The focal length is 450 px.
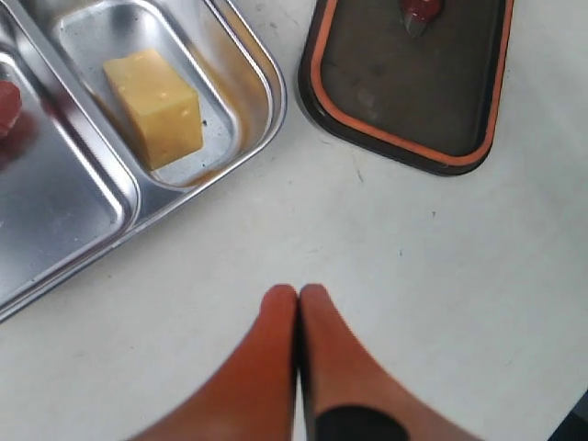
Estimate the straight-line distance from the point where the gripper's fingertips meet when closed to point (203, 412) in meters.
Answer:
0.057

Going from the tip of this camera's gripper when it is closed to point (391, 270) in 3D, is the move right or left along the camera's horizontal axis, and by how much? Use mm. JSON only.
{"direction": "right", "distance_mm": 64}

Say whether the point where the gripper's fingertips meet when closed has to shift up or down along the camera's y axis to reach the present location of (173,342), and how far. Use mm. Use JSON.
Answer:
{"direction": "down", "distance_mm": 47}

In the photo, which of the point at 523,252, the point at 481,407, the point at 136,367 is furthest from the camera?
the point at 523,252

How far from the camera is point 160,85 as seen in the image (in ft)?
0.795

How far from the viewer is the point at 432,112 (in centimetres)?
33.5

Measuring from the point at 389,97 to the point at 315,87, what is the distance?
6.1cm

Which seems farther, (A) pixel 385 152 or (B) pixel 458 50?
(B) pixel 458 50

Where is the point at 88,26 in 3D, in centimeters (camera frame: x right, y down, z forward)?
(-12.2, -10.4, 27.4)

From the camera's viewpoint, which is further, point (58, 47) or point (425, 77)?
point (425, 77)

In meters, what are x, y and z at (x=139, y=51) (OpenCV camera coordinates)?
(-0.093, -0.090, 0.276)

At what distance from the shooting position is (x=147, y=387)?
24.3cm

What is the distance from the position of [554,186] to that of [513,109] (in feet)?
0.225

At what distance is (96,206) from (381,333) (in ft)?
0.617

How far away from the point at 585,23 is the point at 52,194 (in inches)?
17.83

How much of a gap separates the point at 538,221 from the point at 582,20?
0.203 metres

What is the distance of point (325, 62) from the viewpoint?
1.028 ft

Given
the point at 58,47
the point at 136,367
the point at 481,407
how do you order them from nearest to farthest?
the point at 136,367
the point at 58,47
the point at 481,407

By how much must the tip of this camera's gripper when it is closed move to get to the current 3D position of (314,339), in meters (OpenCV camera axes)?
(0.003, -0.005, -0.032)

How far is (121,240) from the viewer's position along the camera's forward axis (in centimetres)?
20.2

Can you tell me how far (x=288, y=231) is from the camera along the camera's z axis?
0.284 metres

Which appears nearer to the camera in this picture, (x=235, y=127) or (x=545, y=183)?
(x=235, y=127)

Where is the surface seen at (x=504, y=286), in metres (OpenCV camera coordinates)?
(0.151, 0.061, 0.325)

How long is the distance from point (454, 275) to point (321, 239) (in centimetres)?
10.0

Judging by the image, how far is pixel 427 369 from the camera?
0.963ft

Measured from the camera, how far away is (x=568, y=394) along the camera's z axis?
1.053 feet

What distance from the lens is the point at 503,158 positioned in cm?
34.9
